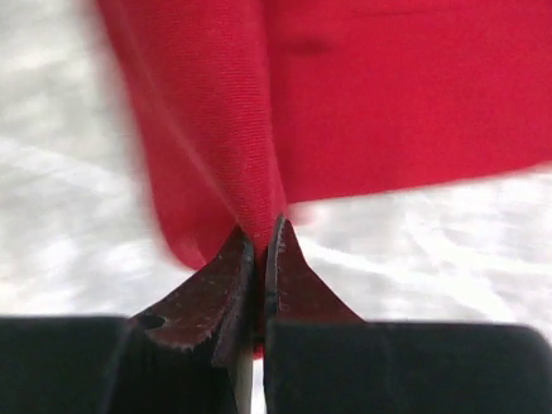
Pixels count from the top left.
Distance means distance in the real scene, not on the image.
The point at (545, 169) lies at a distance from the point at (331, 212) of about 13.8cm.
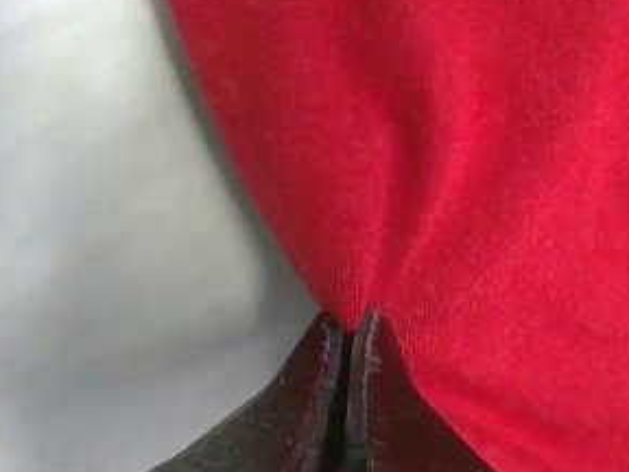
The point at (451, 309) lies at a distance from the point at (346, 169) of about 3.7cm.
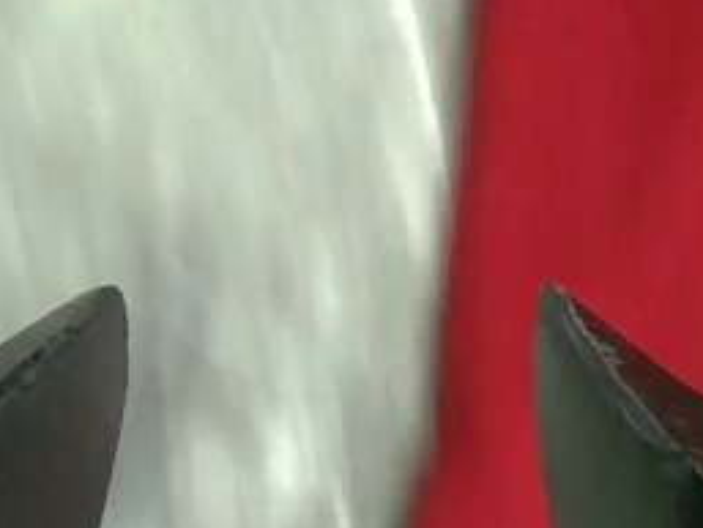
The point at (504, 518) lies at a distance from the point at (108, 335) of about 16.8cm.
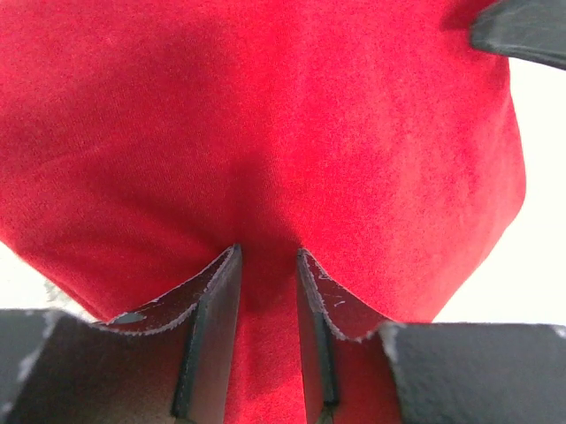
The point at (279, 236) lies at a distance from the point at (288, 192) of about 1.9cm.
